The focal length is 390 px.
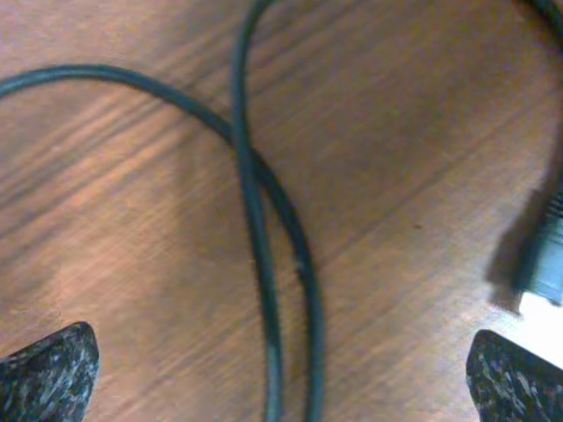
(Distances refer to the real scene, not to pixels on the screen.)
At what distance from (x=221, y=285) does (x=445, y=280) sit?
0.08m

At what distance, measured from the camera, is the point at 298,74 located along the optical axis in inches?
6.09

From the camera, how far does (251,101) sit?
0.15 m

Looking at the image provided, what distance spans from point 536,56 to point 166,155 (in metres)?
0.15

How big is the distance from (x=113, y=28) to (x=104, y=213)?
8.1 cm

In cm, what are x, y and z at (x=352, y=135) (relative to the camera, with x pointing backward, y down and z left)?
(-14.8, -2.9, -2.7)

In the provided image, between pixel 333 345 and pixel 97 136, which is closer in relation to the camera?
pixel 333 345

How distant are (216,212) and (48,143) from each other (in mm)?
77

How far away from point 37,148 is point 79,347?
0.11 m

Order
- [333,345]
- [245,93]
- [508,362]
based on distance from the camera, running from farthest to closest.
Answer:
[245,93] > [333,345] > [508,362]

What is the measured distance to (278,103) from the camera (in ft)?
0.50

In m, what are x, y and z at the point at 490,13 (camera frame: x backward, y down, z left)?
(-0.152, -0.080, -0.084)

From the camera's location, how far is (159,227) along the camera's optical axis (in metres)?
0.15

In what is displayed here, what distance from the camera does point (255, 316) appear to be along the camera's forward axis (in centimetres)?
13.9

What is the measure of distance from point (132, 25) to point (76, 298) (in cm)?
11.5

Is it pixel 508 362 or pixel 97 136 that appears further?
pixel 97 136

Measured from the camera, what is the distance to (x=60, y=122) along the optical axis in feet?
0.53

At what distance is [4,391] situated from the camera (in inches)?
2.53

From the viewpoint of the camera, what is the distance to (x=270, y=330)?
137 millimetres

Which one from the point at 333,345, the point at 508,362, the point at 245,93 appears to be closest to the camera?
the point at 508,362

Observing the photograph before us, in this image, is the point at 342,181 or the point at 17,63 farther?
the point at 17,63

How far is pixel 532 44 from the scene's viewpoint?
0.487ft

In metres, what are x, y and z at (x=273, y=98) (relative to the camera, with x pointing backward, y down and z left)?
(-0.154, -0.045, 0.003)
